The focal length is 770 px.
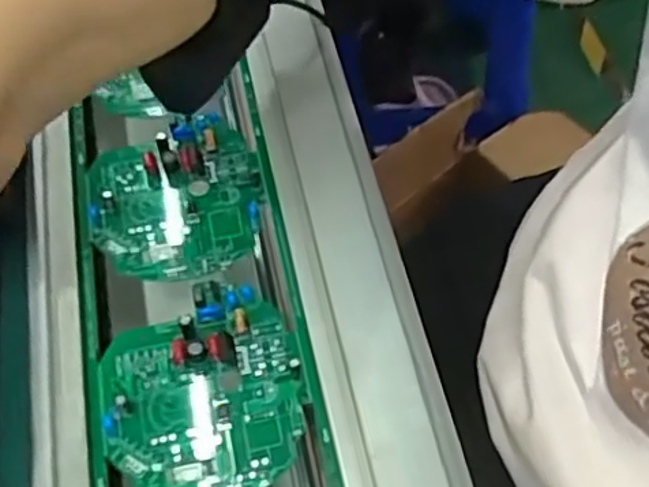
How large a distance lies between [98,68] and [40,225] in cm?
9.9

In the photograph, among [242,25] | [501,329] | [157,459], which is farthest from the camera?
[501,329]

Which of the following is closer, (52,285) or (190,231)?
(52,285)

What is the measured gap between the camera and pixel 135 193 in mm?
389

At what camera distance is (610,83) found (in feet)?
4.82

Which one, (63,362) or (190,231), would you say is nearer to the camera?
(63,362)

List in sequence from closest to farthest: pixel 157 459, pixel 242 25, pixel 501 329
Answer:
1. pixel 157 459
2. pixel 242 25
3. pixel 501 329

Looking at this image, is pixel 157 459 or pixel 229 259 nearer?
pixel 157 459

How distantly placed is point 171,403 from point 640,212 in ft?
0.71

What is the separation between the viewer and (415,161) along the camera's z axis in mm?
1050

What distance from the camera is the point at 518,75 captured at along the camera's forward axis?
1.15 metres

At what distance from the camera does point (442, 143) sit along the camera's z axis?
106.9 centimetres

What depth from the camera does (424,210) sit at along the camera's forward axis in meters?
1.11

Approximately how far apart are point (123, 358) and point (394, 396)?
0.391 ft

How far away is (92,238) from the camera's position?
1.231 feet

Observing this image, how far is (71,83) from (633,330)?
22.7 cm

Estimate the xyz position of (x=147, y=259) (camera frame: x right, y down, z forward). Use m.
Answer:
(-0.082, 0.008, 0.369)

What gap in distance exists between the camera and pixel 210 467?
0.31m

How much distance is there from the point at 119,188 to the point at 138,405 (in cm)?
11.6

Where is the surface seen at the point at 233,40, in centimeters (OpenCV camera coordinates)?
(-4.0, -9.1, 35.5)

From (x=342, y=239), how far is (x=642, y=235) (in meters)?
0.14

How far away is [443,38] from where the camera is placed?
1382mm

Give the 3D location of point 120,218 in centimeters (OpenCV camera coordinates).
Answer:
(-9.8, -1.2, 38.2)
